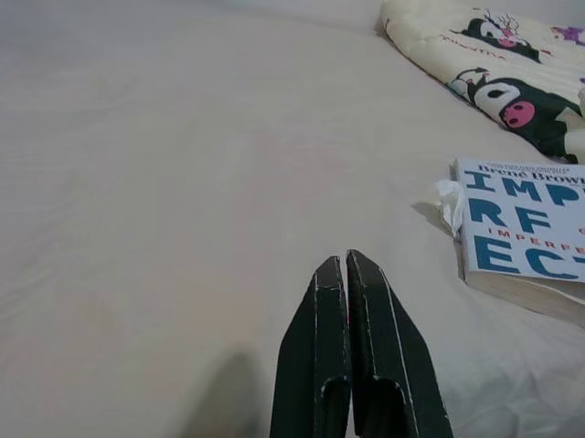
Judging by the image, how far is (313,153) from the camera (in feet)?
1.169

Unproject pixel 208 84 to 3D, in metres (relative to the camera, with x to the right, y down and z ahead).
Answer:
(-0.105, -0.160, 0.445)

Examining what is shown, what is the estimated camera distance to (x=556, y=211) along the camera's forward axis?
0.303 metres

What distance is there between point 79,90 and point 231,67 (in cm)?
20.6

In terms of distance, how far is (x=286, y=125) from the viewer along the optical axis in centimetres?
39.6

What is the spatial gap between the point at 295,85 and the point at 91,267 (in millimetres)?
384

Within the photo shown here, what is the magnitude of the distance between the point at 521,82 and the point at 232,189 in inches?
20.40

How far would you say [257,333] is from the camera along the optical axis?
0.607 ft

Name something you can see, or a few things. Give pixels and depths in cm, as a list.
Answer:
- book (521, 227): 28.2 cm

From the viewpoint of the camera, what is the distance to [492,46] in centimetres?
81.5

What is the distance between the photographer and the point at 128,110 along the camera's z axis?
1.160 feet

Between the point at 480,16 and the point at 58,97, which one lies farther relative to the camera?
the point at 480,16

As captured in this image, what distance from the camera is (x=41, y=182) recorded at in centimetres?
24.6

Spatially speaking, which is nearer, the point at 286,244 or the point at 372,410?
the point at 372,410

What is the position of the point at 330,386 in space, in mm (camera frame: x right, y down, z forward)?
(6, 30, 66)

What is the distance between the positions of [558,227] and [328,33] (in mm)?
675

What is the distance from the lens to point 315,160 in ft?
1.137

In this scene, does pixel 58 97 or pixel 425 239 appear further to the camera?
pixel 58 97
